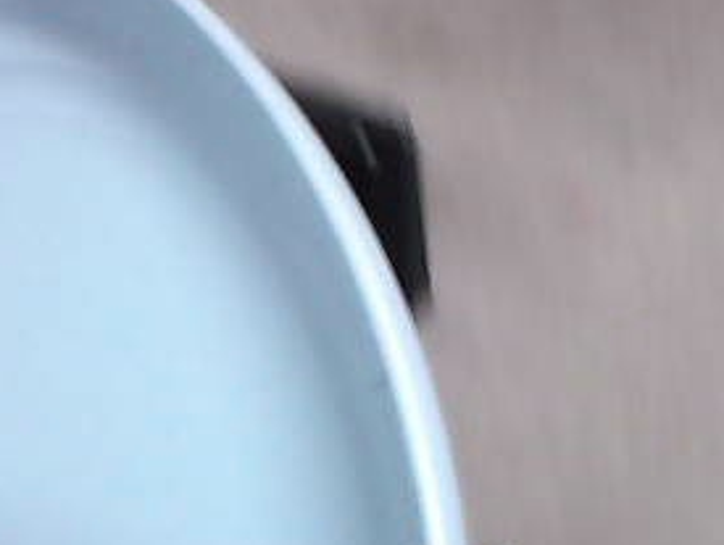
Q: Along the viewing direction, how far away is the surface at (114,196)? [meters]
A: 0.170 m
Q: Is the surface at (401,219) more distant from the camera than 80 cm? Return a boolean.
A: false
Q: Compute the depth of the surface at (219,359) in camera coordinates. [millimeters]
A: 159 mm
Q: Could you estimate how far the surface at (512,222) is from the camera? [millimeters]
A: 475 mm
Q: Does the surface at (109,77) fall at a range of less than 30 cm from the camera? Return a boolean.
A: true
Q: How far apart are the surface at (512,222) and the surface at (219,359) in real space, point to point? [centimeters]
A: 32.8 cm
